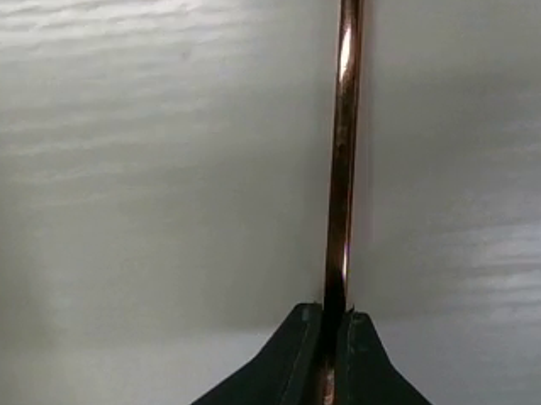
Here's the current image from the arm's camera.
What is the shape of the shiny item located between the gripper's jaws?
It is long, thin and nearly straight.
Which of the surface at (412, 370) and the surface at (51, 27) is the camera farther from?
The surface at (412, 370).
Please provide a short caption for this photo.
Copper-brown rod against a pale surface
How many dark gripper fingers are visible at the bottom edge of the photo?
Two dark gripper fingers are visible.
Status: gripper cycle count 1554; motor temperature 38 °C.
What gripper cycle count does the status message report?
1554 cycles
